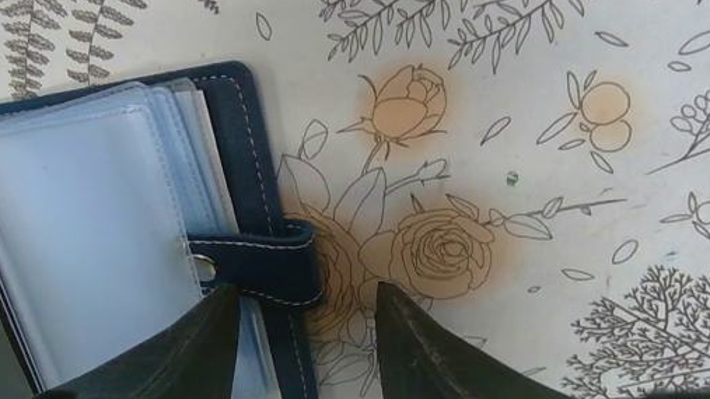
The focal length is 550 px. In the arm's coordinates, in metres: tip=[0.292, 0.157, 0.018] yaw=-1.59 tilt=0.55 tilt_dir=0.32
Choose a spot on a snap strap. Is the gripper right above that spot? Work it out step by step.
Snap strap: pixel (262, 262)
Spot straight below the gripper: (306, 297)
Offset right in the picture ≈ -0.010 m
Offset up in the picture ≈ 0.012 m
Picture right, in the arm's axes = (cos(yaw), sin(yaw)) = (cos(-1.59), sin(-1.59)) = (-0.019, -1.000)
Picture up, in the arm's axes = (-sin(yaw), cos(yaw)) = (1.000, -0.019)
Move = offset right × picture right + offset up × picture up = -0.010 × (-0.019, -1.000) + 0.012 × (1.000, -0.019) = (0.012, 0.010) m
Target = tip + move = (0.292, 0.157) + (0.012, 0.010) = (0.304, 0.167) m
Length of the move = √(0.012² + 0.010²) = 0.016 m
Lined up (within 0.02 m)? 0.016 < 0.02, so yes
